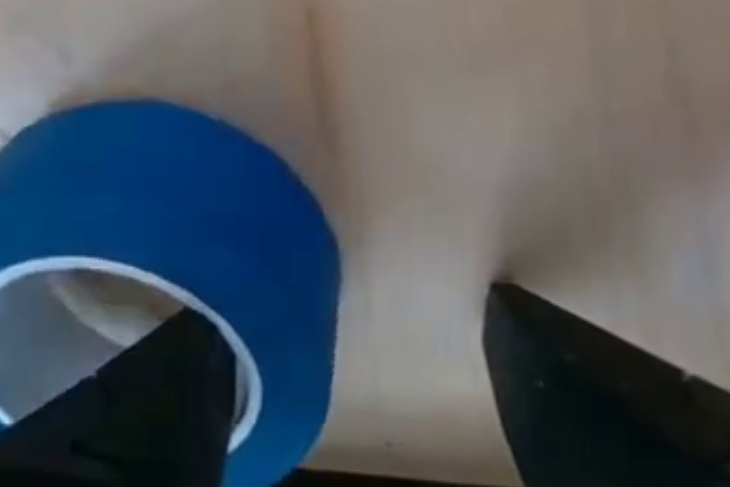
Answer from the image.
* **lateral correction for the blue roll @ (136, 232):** left
